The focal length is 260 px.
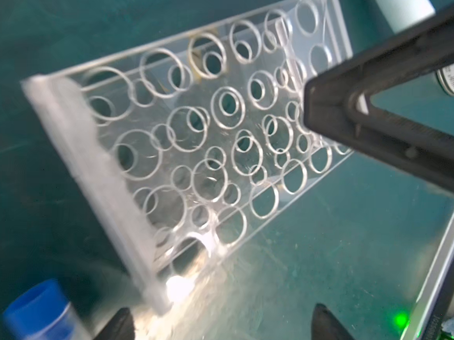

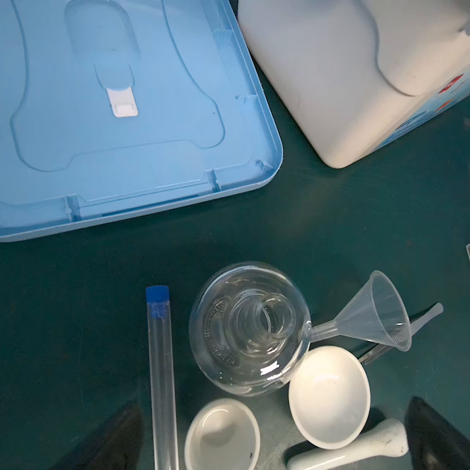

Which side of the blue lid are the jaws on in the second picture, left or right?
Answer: Right.
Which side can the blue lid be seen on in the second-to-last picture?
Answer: Left.
